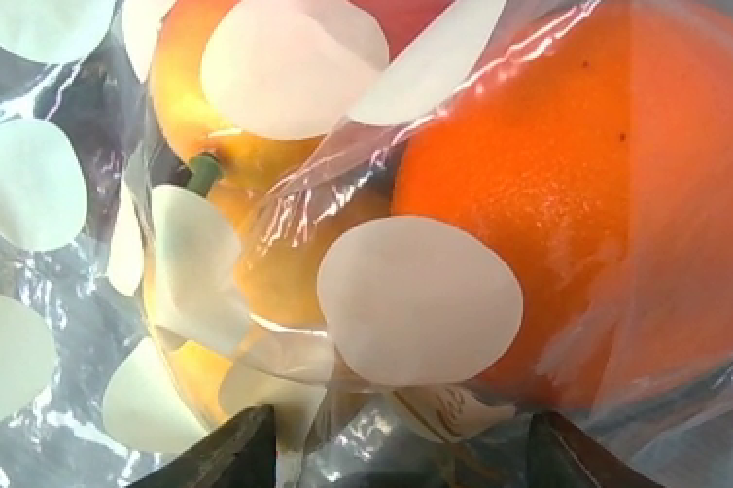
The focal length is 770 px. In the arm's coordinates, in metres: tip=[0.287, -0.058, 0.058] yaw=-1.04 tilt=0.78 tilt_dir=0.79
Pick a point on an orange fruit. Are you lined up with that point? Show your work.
Orange fruit: at (634, 212)
Going straight down, the gripper lands at: (398, 426)
Error right in the picture ≈ 0.042 m
Error up in the picture ≈ 0.040 m
Picture right, in the arm's axes = (cos(yaw), sin(yaw)) = (cos(-1.04), sin(-1.04)) = (0.506, -0.862)
Picture up, in the arm's axes = (-sin(yaw), cos(yaw)) = (0.862, 0.506)
Move = error right × picture right + error up × picture up = 0.042 × (0.506, -0.862) + 0.040 × (0.862, 0.506) = (0.056, -0.016) m
Target = tip + move = (0.287, -0.058) + (0.056, -0.016) = (0.343, -0.074) m
Distance to move = √(0.056² + (-0.016)²) = 0.058 m
Lined up (within 0.02 m)? 0.058 ≥ 0.02, so no
